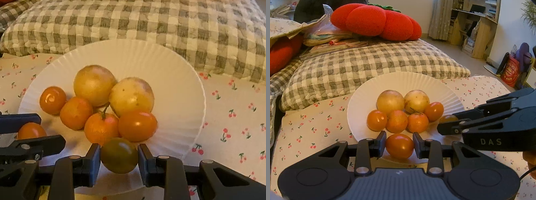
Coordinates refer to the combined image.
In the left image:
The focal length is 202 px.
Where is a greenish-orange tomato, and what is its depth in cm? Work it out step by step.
Location: (119, 157)
Edges: (119, 137), (119, 174)
Span in pixels = 174 − 137 = 37 px
Physical span ≈ 2.6 cm
Distance from the camera = focal length × physical span / span in pixels = 202 × 2.6 / 37 = 14.2 cm
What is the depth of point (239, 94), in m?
0.242
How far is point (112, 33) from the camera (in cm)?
30.5
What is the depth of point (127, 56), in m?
0.270
